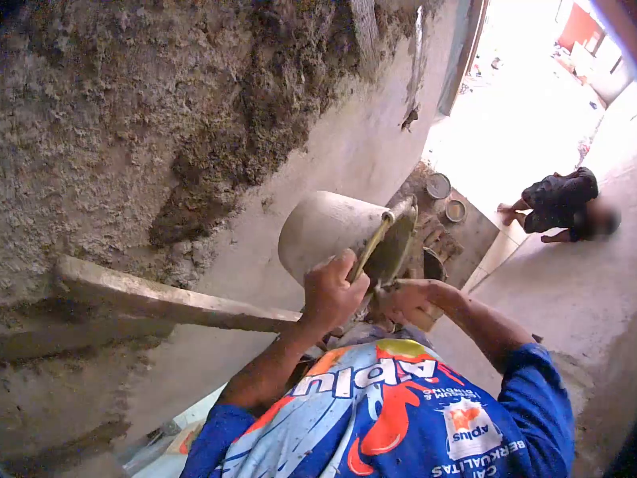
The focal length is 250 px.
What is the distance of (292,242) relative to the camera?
0.45 metres

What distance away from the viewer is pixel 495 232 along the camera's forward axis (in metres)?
1.84

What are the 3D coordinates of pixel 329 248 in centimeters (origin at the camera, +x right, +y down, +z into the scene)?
(1.7, 1.6, 38.7)

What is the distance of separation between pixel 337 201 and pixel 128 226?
370mm

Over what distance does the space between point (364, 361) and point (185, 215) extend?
40.1 cm

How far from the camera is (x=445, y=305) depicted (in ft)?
1.25

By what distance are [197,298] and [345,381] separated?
0.31m

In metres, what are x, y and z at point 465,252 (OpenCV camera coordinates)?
(1.382, 0.106, 1.986)

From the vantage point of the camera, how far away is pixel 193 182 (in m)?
0.37

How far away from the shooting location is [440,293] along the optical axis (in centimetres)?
38.7

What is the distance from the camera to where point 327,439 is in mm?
176

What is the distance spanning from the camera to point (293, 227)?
0.45m

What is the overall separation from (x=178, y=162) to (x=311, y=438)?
41.3cm

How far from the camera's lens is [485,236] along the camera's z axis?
186.8 centimetres

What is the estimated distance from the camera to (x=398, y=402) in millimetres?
210

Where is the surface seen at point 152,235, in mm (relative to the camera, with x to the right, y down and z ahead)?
(-301, -11, 372)
